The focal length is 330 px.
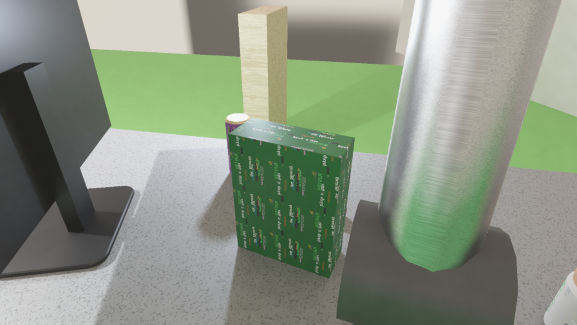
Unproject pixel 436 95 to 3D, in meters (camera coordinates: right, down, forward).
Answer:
(0.086, -0.039, 0.192)

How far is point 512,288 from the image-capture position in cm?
20.9

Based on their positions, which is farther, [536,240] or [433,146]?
[536,240]

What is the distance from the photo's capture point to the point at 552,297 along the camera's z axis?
1.544ft

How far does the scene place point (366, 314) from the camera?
238 millimetres

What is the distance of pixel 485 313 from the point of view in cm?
21.1

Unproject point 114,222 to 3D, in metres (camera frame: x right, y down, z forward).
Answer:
(-0.309, 0.106, 0.588)

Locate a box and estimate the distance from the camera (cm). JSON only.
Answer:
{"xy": [290, 192], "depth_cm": 45.0}

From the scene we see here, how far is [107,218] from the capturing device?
0.595 meters

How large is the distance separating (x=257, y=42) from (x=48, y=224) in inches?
57.85

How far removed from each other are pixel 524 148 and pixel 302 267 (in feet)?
8.438

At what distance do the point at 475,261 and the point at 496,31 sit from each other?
14.4cm

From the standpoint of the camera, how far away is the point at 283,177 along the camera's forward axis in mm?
443

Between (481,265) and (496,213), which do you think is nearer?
(481,265)

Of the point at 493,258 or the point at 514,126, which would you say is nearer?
the point at 514,126

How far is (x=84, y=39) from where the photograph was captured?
2.237ft

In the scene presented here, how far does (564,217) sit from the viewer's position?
0.627 meters

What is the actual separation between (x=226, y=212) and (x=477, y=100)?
1.695 feet
